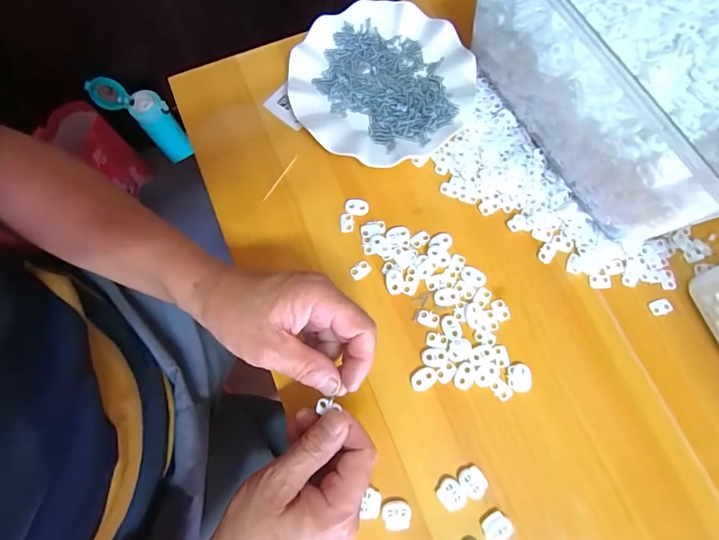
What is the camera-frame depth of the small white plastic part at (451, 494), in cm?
32.2
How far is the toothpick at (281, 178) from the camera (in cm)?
40.0
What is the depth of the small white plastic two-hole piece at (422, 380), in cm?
34.6
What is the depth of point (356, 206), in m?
0.386
